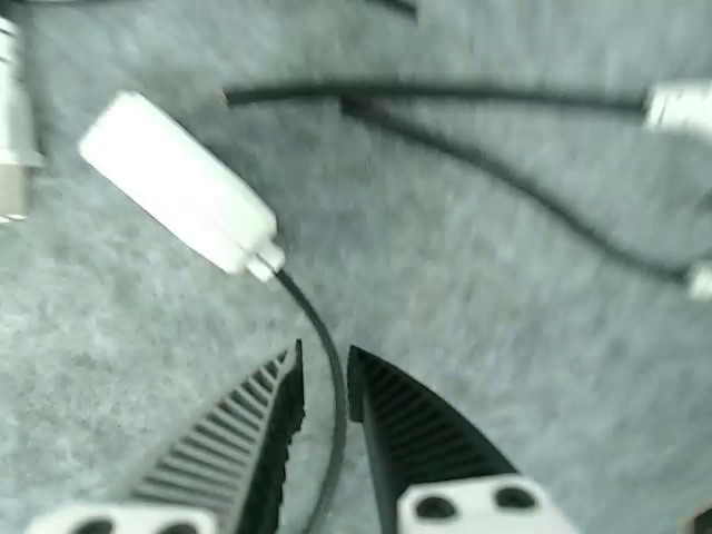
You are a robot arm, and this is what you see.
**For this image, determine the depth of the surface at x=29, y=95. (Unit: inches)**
5.1 in

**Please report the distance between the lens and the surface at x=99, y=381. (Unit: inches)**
5.7 in

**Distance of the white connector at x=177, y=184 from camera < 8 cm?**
Nope

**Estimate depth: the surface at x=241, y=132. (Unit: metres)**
0.135 m

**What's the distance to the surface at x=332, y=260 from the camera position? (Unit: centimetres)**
14.1 cm

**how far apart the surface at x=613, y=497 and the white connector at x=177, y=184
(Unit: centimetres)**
16.4 cm

